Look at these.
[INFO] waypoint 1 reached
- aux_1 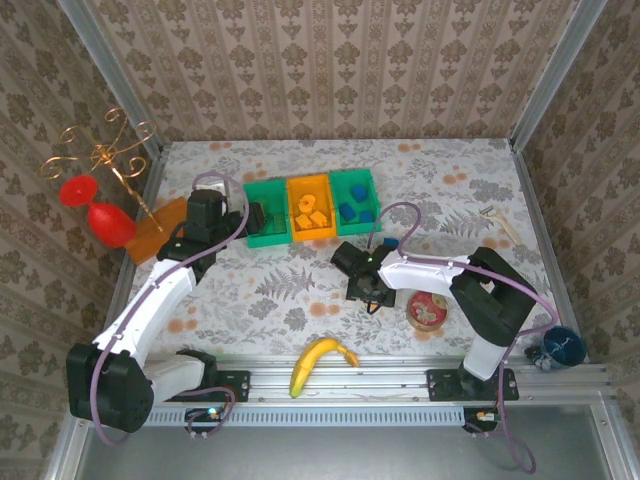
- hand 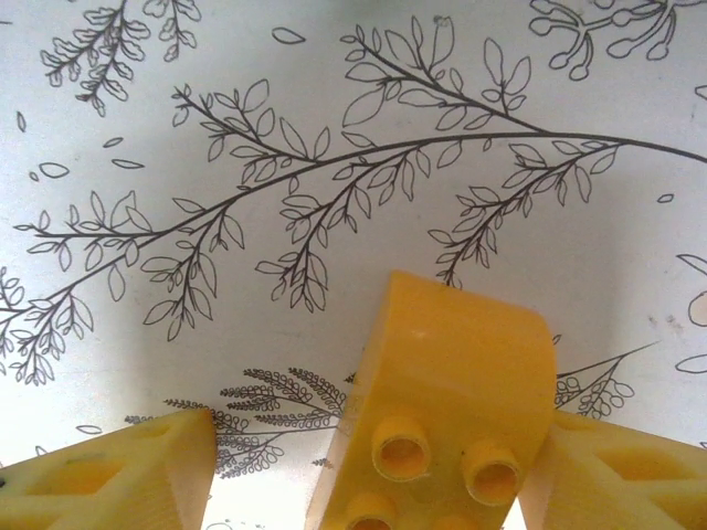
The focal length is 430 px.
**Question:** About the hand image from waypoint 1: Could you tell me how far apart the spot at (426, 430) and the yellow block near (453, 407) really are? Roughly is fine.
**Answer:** 6 millimetres

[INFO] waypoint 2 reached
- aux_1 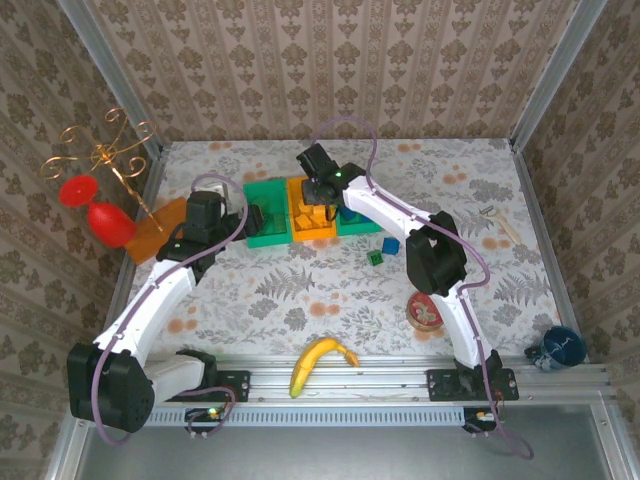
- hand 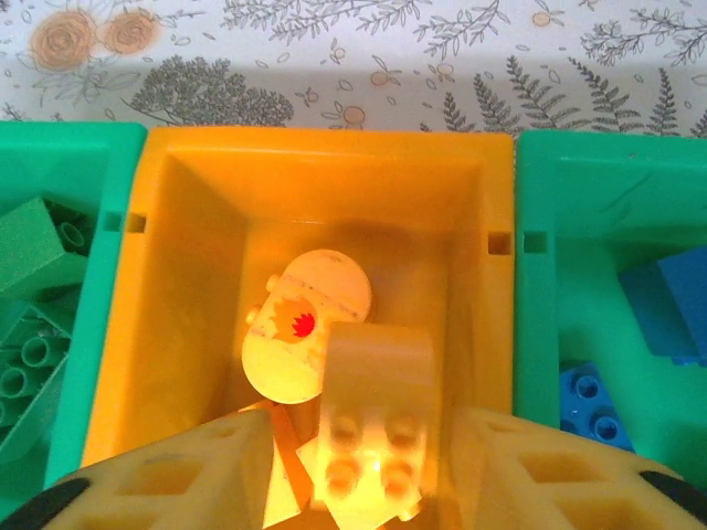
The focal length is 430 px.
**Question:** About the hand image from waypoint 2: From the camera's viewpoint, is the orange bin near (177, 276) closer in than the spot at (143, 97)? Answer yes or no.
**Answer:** Yes

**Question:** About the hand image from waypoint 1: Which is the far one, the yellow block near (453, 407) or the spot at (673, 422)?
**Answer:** The spot at (673, 422)

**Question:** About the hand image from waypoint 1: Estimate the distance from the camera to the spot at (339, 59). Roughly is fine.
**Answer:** 76 millimetres

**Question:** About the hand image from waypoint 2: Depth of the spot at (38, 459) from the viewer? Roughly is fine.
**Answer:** 204 millimetres

